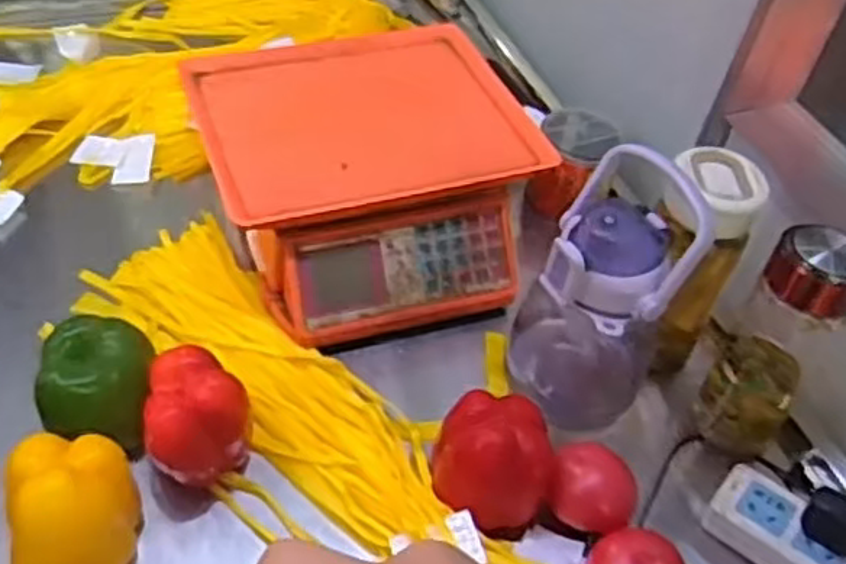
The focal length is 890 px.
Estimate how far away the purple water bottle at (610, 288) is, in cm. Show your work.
Edges: (673, 162), (543, 418)
Actual size: about 22.6 cm
Size in pixels = sqrt((673 - 543)^2 + (418 - 162)^2) = 287 px
Depth = focal length * actual size / size in pixels = 890 * 22.6 / 287 = 70.1 cm
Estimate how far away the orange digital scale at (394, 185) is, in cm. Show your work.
Edges: (224, 214), (548, 139)
Actual size: about 31.7 cm
Size in pixels = sqrt((548 - 224)^2 + (214 - 139)^2) = 333 px
Depth = focal length * actual size / size in pixels = 890 * 31.7 / 333 = 84.7 cm
